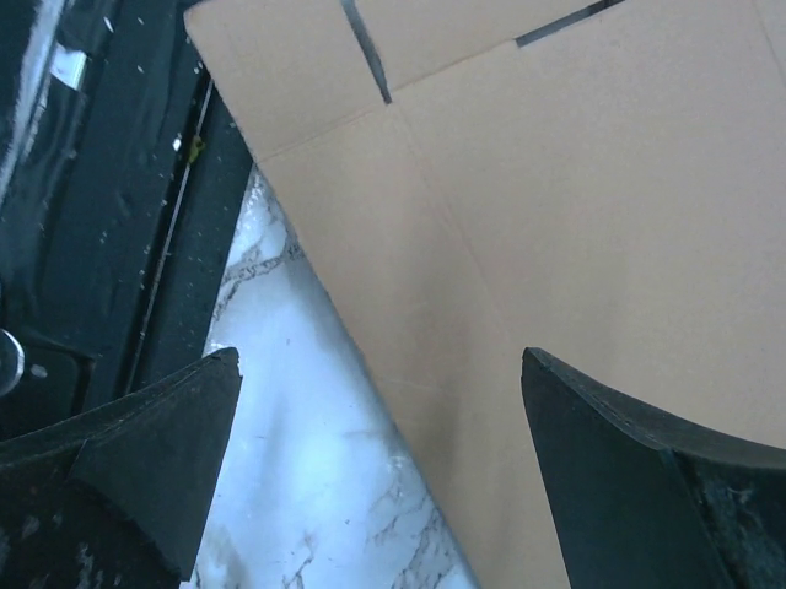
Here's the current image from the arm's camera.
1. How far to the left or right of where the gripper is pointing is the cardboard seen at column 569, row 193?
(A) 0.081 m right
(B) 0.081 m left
A
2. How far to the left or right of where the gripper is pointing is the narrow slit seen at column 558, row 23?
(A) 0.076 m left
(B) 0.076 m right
B
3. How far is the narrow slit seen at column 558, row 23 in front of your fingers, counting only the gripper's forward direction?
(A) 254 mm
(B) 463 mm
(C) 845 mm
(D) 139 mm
D
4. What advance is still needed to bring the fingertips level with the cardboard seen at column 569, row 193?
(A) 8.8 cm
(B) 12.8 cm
A
